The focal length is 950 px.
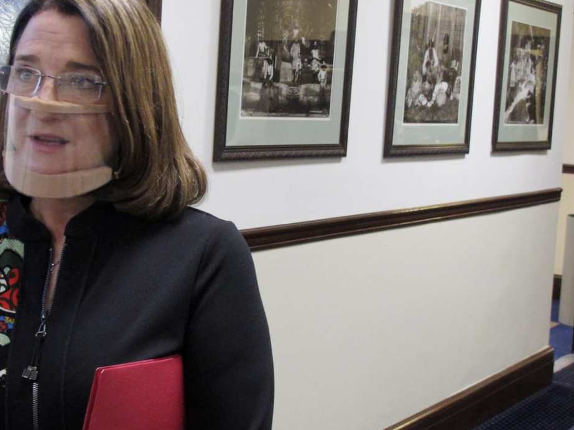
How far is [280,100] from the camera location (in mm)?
2997

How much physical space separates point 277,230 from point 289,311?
1.02ft

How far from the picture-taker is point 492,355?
4.76 m

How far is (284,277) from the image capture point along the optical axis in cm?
314

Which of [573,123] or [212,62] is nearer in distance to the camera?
[212,62]

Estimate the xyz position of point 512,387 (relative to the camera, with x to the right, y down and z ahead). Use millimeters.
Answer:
(1147, 884, 4946)

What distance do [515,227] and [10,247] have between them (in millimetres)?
3931

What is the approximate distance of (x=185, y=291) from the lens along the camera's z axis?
1.24m

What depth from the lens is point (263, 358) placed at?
128 cm

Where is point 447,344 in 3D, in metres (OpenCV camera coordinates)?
(0.72, 0.58, 4.32)

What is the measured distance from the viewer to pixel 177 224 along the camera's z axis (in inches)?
51.2

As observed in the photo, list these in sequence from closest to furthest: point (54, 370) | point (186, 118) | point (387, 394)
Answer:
point (54, 370)
point (186, 118)
point (387, 394)

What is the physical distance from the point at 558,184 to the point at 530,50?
950 mm

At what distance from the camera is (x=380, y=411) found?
12.5 ft

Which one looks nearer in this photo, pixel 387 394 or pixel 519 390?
pixel 387 394

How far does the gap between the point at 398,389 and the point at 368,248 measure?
68 cm

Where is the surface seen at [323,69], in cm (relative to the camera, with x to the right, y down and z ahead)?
(12, -48, 319)

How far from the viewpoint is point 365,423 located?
12.2ft

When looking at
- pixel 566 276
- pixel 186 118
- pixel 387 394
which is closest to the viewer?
pixel 186 118

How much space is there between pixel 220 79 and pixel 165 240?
1.51 metres

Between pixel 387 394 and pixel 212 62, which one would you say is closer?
pixel 212 62

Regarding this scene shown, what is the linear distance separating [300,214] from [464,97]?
1.34 metres

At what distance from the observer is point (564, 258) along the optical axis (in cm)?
689
